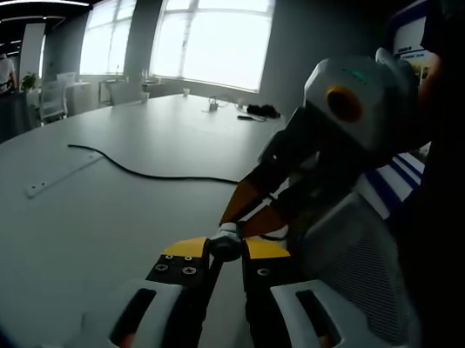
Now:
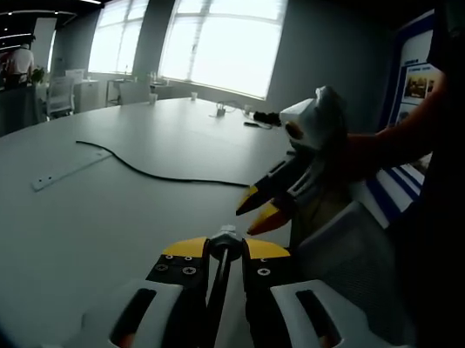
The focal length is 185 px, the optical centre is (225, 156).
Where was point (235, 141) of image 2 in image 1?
[229, 135]
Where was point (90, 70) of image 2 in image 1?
[81, 72]
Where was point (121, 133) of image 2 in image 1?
[114, 134]
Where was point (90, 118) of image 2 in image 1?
[82, 121]
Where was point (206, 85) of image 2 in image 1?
[198, 81]
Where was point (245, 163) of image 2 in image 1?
[240, 158]
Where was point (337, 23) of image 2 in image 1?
[328, 13]
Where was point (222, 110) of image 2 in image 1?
[215, 105]
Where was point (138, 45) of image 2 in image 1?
[128, 45]
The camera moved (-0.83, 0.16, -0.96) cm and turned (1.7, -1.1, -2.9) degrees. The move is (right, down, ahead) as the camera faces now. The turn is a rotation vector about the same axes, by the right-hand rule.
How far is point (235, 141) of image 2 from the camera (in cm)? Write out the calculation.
In image 1: (229, 135)
Lens distortion: small
Corrected for the turn = (229, 135) rotated by (-1.7, 1.1, 2.9) degrees = (233, 141)
Shift in x = 233 - 235 = -2 px, too small to triangulate
Estimated depth ≈ 91.2 cm
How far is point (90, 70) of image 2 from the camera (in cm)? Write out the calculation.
In image 1: (81, 72)
Lens distortion: too large to triangulate
Estimated depth ≈ 349.4 cm
